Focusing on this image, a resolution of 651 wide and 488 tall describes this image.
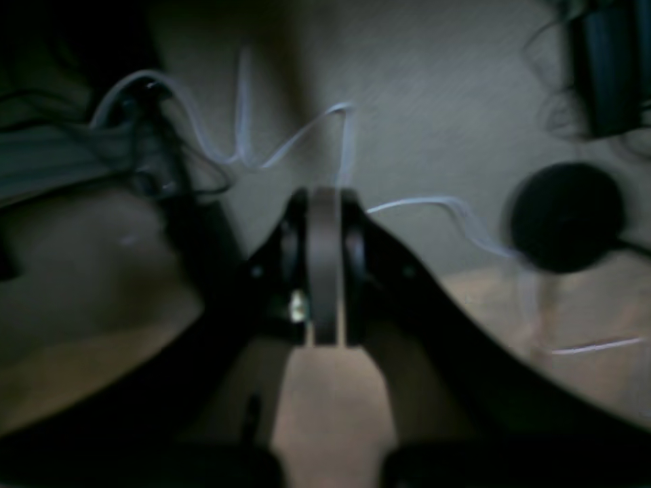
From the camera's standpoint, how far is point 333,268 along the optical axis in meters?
0.092

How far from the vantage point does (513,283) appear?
0.345m

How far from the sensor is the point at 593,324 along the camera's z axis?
353mm

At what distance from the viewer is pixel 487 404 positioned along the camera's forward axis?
0.167 ft

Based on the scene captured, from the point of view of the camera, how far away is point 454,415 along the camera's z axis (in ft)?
0.179

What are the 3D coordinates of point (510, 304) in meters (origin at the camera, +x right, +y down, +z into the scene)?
(0.179, 0.059, 0.352)

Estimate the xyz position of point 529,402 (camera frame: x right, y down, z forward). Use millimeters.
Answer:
(29, 22, 51)

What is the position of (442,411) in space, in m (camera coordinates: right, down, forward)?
(0.019, 0.027, 0.058)

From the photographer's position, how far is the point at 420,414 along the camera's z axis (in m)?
0.068

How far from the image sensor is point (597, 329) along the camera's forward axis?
0.354 m

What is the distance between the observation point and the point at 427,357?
0.062m

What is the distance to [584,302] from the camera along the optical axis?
34.7 cm
